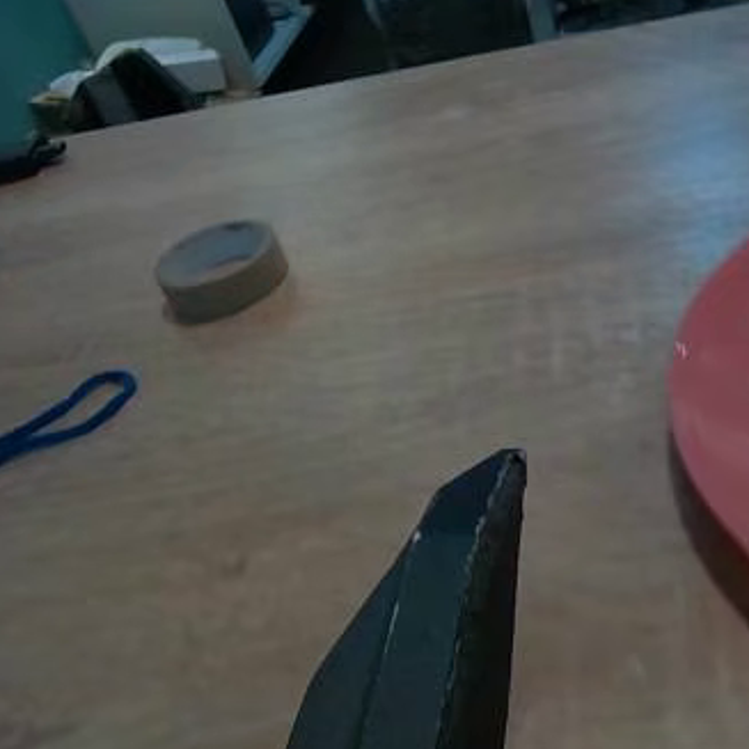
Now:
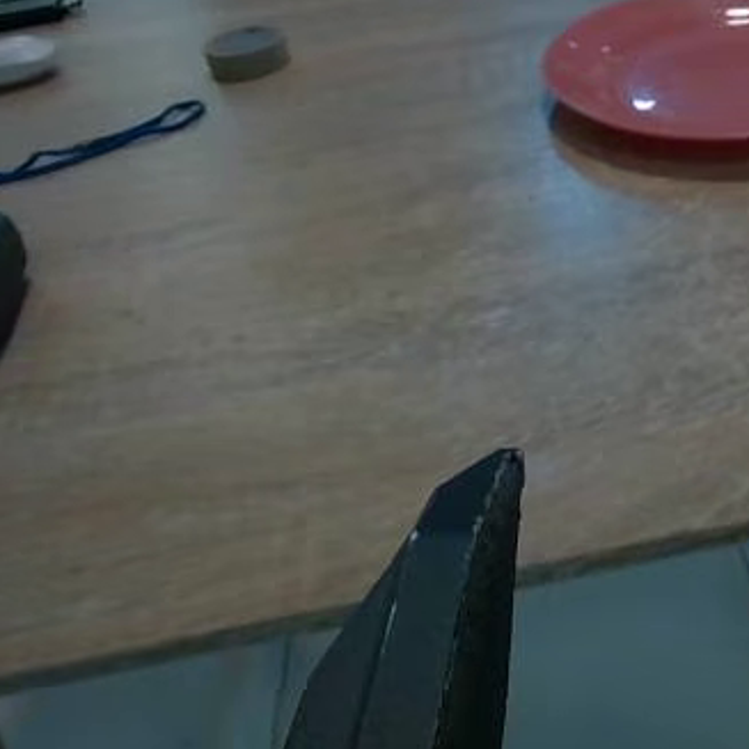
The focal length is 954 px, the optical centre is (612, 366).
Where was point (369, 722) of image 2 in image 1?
on the gripper
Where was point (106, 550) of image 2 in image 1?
out of view
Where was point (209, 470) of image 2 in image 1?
out of view
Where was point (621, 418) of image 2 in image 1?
out of view
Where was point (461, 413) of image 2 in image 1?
out of view
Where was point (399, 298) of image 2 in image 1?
out of view
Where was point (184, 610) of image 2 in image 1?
out of view
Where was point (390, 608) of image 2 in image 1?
on the gripper
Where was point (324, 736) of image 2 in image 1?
on the gripper
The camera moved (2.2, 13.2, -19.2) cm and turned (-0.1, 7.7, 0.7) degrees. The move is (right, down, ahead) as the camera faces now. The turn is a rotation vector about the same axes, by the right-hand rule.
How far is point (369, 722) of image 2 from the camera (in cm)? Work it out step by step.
Same point in image 1: it moves with the camera, so can't triangulate
Depth ≈ 6.8 cm
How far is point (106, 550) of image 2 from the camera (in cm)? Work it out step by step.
Same point in image 1: out of view, so can't triangulate
Depth ≈ 27.1 cm
